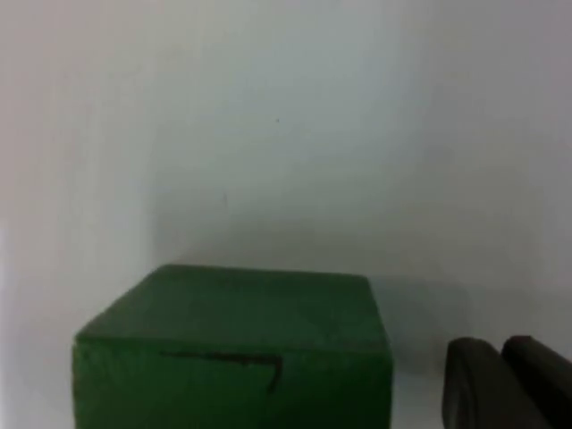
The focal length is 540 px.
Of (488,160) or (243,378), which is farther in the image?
(488,160)

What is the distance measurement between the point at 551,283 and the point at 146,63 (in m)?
0.109

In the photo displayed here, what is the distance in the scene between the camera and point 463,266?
0.427 feet

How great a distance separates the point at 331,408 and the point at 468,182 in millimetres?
68

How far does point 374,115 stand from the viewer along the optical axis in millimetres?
127

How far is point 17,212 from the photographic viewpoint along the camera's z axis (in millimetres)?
139

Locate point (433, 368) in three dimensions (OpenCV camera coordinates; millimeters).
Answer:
(36, 34, 134)

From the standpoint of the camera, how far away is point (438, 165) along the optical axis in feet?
0.418

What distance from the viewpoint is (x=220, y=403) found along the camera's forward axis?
0.084 meters

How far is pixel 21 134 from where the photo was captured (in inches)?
5.36

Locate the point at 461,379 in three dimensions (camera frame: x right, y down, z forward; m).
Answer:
(0.034, 0.029, 0.106)

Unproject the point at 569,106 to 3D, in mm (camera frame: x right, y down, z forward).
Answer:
(64, -28, 123)

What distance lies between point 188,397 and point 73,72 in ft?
0.288

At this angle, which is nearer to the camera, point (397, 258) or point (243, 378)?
point (243, 378)

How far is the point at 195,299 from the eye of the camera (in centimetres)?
10.5

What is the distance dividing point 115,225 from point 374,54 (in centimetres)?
7.5

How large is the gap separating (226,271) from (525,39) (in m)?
0.086

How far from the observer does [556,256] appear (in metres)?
0.128

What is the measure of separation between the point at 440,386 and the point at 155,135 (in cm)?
9.3

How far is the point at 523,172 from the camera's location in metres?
0.126
